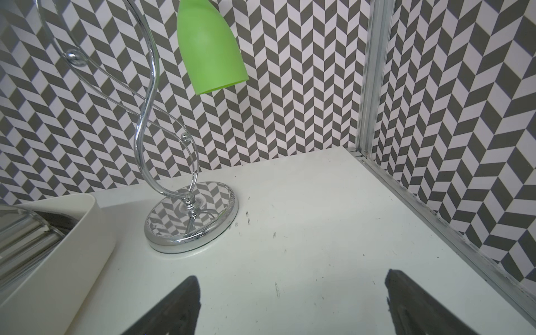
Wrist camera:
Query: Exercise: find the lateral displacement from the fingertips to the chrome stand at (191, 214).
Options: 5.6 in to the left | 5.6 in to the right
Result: 5.6 in to the left
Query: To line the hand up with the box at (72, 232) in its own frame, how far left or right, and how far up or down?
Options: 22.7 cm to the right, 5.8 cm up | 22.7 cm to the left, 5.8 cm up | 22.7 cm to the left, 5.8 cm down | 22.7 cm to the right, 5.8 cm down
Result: 22.7 cm to the left, 5.8 cm down
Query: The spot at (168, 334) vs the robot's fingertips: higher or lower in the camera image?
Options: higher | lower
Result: lower
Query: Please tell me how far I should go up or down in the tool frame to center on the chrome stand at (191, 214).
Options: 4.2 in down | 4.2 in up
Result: 4.2 in down
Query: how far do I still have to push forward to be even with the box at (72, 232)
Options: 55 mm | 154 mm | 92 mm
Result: 92 mm
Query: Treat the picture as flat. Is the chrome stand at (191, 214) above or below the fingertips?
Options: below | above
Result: above
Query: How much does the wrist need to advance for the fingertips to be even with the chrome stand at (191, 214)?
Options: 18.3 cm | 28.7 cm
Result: 18.3 cm
